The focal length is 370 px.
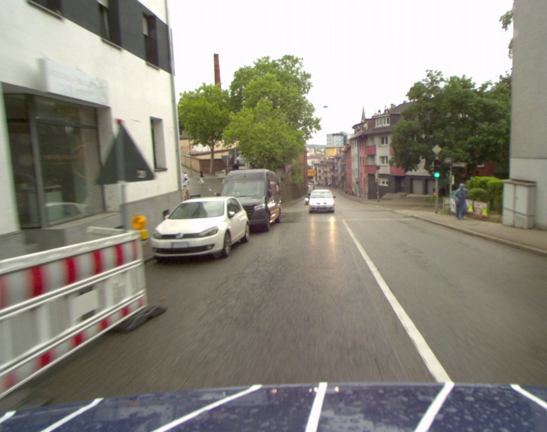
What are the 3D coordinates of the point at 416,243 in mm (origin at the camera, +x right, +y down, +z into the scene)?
(4211, 803, 10400)

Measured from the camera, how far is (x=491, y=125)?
2742 cm

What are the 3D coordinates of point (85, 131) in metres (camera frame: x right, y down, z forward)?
(-4.43, -2.08, 9.73)

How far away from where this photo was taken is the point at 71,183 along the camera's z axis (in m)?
11.2

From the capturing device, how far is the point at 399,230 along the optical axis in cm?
1372

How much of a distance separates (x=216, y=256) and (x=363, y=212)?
16.3 m

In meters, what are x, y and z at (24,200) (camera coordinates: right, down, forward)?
(-5.61, -0.39, 9.55)

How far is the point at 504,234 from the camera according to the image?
10.6m

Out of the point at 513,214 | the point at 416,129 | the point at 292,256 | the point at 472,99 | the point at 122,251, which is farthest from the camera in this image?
the point at 416,129

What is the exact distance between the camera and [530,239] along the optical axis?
9.48 meters

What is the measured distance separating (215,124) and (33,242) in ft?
156

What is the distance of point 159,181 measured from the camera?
12.8m

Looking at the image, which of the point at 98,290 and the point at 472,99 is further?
the point at 472,99

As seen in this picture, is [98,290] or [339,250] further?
[339,250]

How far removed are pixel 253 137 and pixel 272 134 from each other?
2.64m

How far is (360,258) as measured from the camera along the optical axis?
865cm

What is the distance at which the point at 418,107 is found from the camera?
33.5m

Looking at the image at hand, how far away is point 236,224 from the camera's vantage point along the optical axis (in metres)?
10.5

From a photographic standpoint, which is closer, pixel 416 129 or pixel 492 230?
pixel 492 230

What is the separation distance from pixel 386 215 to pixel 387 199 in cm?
2230

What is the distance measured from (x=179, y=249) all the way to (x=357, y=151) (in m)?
65.1

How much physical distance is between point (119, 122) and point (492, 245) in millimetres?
10624

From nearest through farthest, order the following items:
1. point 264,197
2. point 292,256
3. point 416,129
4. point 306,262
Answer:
point 306,262 < point 292,256 < point 264,197 < point 416,129
